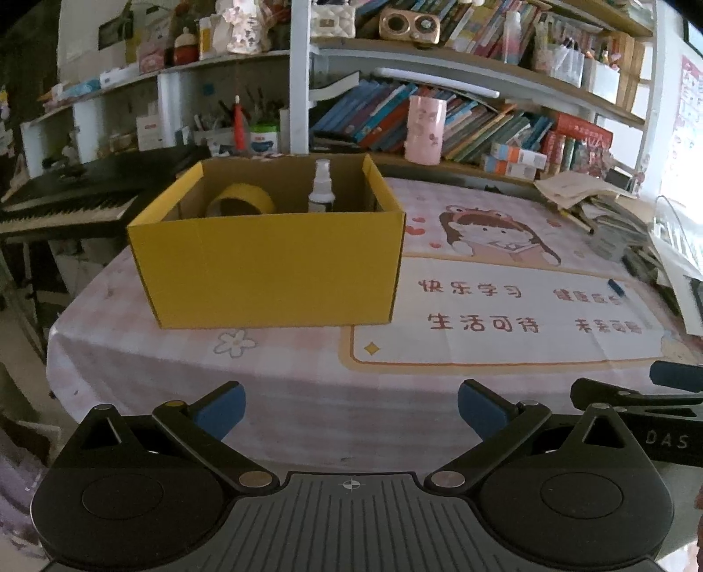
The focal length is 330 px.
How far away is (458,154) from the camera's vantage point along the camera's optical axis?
2.500 feet

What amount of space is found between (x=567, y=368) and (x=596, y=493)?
0.992 ft

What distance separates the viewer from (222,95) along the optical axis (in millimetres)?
862

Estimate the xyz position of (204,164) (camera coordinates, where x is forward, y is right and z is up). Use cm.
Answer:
(39.6, -20.8, 19.4)

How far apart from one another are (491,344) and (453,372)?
0.203ft

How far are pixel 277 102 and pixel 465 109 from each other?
0.543m

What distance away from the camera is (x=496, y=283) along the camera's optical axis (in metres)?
0.403

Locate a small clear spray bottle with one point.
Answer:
[321, 189]

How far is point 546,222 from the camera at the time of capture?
611 millimetres

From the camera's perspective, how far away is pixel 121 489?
0.154 ft

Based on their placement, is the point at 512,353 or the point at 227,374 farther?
the point at 512,353

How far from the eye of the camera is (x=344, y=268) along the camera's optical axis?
28.0cm

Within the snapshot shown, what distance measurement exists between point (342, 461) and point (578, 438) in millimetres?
321

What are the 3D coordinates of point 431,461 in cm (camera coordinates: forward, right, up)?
(33.2, 8.8, -17.8)

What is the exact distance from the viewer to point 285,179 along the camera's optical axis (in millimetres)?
424

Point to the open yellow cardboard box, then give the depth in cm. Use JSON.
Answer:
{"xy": [273, 269], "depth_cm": 27.1}

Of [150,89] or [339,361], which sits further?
[150,89]

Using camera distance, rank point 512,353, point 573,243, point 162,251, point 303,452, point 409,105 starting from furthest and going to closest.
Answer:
point 409,105 > point 573,243 > point 303,452 > point 512,353 > point 162,251

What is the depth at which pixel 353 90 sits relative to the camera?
2.278 feet
